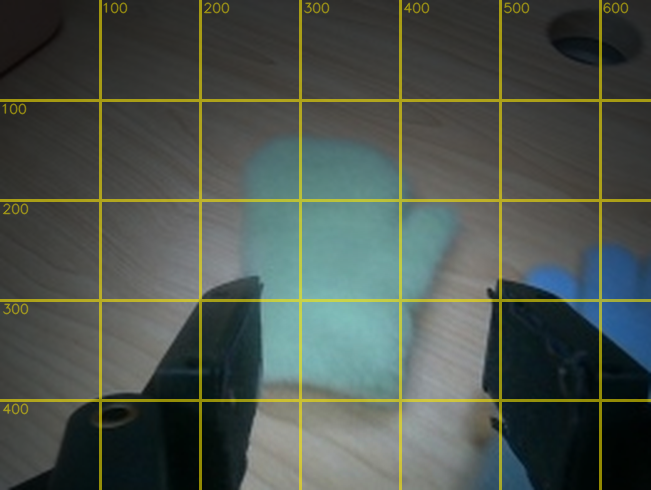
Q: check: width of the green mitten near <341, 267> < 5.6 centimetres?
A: no
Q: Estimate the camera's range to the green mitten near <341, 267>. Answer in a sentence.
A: Looking through the camera, the green mitten near <341, 267> is about 19.9 centimetres away.
